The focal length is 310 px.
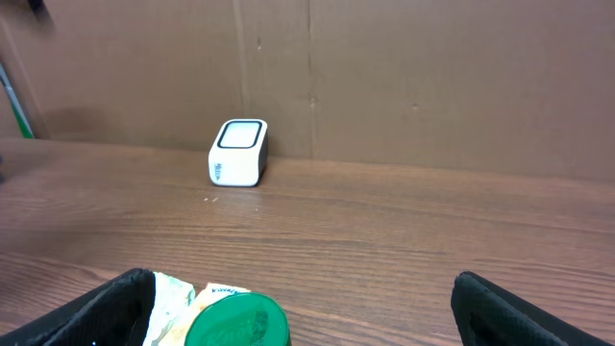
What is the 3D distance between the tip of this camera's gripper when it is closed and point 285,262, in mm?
289

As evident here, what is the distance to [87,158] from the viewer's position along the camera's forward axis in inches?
27.84

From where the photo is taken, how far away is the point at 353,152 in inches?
24.75

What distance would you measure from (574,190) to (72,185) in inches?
34.52

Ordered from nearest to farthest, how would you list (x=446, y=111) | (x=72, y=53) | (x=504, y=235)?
(x=504, y=235), (x=446, y=111), (x=72, y=53)

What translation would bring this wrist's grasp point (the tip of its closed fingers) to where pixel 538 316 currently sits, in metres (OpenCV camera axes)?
(0.049, -0.004, -0.030)

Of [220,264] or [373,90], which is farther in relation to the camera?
[373,90]

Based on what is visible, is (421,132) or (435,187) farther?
(421,132)

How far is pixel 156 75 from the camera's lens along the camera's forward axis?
0.686 metres

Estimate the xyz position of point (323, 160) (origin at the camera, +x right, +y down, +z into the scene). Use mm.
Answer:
(39, -24, 652)

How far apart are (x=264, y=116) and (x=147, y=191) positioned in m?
0.266

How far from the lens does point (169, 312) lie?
0.278 m

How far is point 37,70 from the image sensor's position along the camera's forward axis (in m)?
0.780

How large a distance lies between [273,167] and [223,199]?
139mm

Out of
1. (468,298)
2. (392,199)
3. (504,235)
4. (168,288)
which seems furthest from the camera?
(392,199)

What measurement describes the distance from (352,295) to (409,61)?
401mm

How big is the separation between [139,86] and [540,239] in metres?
0.800

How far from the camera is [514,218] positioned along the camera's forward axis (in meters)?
0.437

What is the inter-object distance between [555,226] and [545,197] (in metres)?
0.084

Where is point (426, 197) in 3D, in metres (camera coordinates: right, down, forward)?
(0.194, 0.041, 0.498)

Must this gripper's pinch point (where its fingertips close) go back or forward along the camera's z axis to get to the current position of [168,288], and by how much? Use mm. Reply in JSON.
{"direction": "forward", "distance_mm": 207}

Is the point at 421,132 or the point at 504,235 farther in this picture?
the point at 421,132

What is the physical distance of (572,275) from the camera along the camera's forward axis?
33.9 centimetres

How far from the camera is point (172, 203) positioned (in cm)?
50.9

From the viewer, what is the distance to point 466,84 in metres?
0.522

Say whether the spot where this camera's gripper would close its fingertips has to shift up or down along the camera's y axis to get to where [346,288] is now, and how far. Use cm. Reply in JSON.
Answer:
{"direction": "down", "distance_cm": 9.1}

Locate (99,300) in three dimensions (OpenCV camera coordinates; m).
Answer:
(-0.048, 0.030, 0.072)
